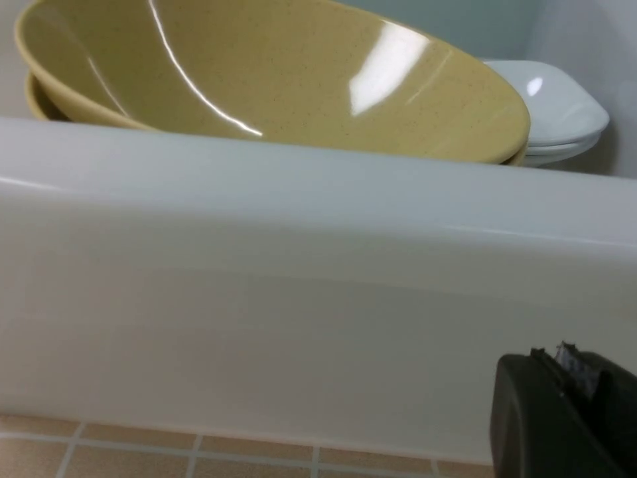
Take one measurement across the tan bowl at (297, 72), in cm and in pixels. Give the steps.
Real span ≈ 20.7 cm
Edges: (17, 42), (515, 92)
Span in pixels = √((515 - 17)² + (92 - 42)²) = 501 px
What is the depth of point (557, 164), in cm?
42.0
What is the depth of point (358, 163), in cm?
14.7
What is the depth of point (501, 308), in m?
0.150
